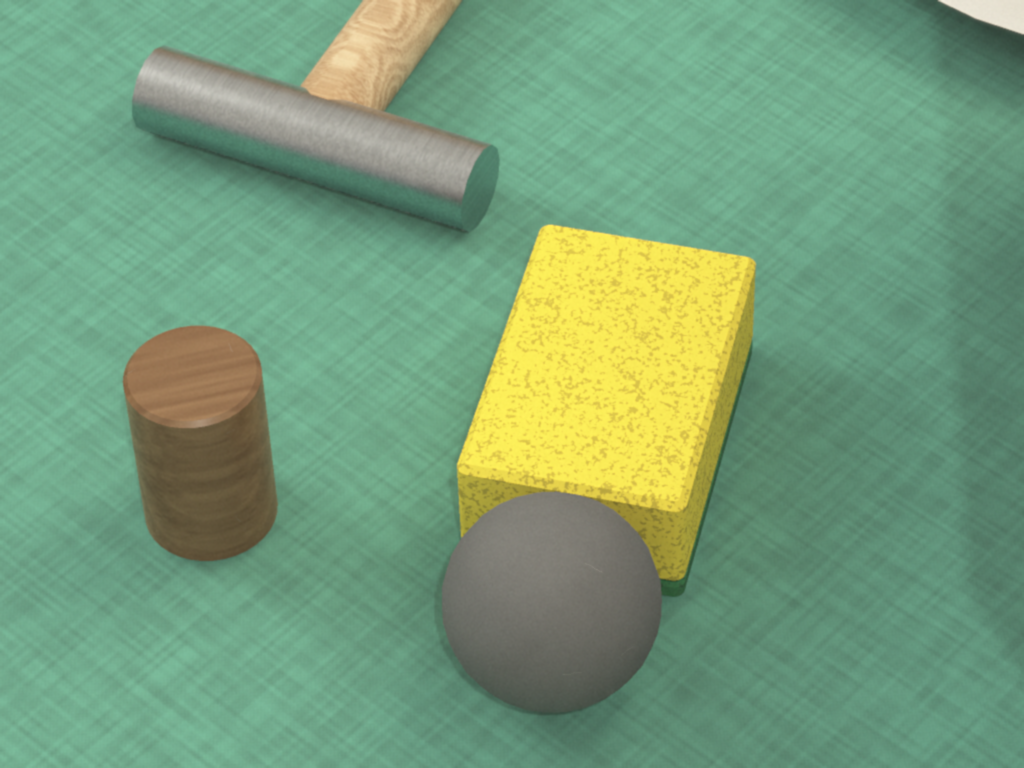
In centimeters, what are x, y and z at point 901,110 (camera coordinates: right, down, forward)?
(11.9, -8.4, 101.9)

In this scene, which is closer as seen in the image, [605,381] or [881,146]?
[605,381]

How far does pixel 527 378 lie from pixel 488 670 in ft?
0.30

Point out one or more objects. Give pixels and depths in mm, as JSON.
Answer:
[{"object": "sponge", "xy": [616, 386], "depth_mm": 893}, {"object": "ball", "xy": [551, 602], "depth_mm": 828}]

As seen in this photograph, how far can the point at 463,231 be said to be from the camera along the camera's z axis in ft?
3.24

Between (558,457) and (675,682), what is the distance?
6.7cm

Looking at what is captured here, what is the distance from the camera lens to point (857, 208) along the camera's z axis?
0.99 metres

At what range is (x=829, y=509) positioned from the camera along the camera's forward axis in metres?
0.91

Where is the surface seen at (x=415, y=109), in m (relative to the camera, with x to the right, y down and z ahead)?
(-0.030, -0.084, 1.024)

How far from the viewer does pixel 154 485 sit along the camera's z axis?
2.911ft

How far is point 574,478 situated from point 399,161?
0.478 ft

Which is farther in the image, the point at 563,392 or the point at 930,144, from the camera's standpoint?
the point at 930,144

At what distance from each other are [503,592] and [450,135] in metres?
0.20

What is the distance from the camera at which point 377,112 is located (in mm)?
988

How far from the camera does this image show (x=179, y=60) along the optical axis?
1.00 meters

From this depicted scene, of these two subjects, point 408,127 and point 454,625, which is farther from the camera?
point 408,127

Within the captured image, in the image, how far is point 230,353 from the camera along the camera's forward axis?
2.884 feet

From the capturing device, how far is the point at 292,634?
2.912 ft
